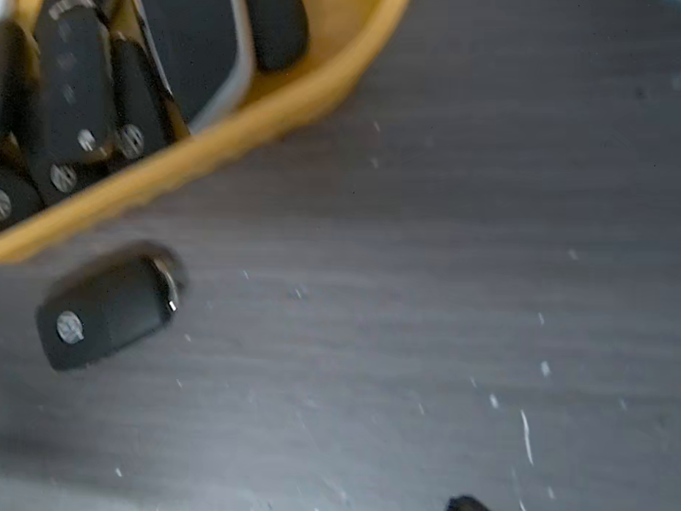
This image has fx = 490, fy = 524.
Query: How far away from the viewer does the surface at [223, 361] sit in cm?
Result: about 21.8 cm
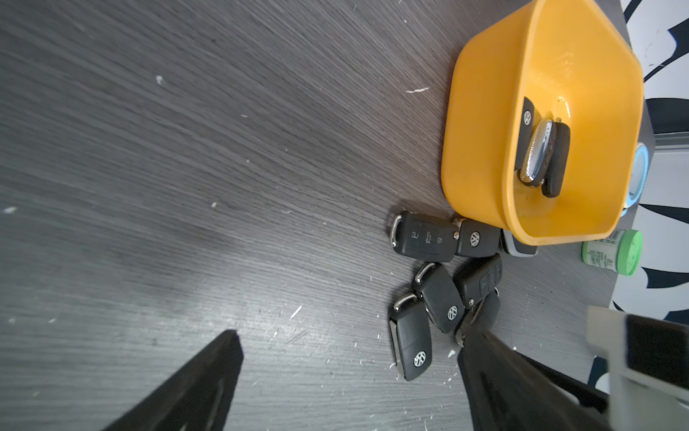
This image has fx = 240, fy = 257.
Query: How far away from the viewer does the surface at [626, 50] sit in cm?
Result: about 21.7 cm
